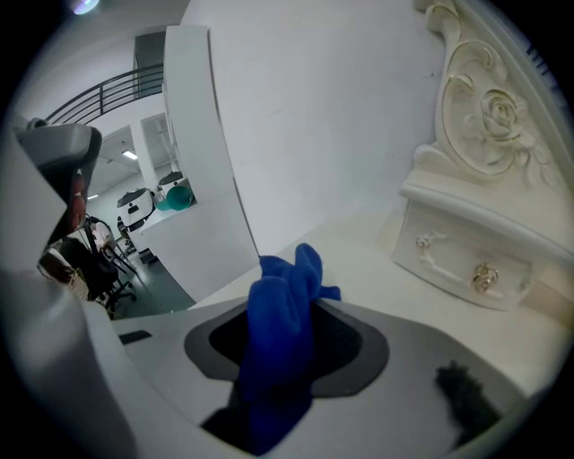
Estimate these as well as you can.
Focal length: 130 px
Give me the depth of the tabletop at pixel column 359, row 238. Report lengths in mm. ~185 mm
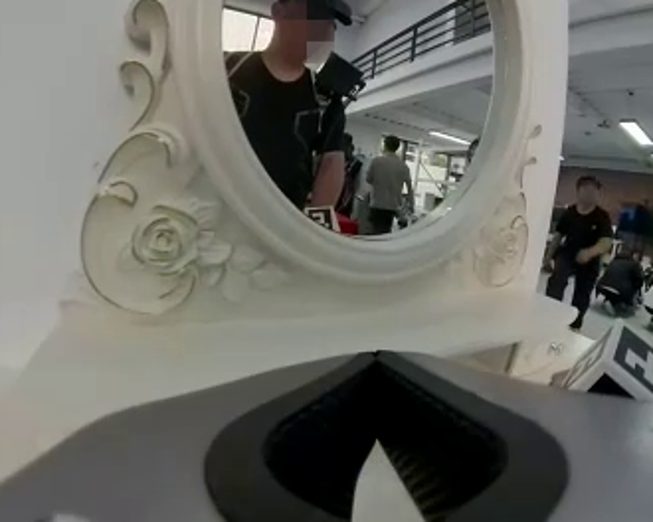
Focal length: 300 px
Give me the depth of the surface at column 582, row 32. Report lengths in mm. ~1464 mm
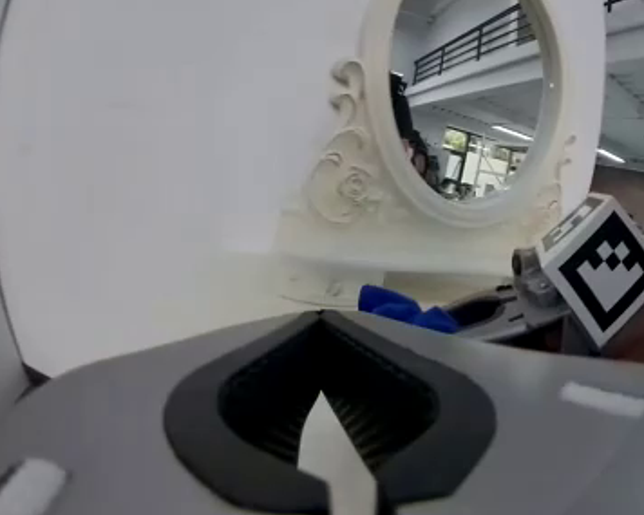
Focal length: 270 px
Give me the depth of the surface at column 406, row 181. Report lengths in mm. ~492 mm
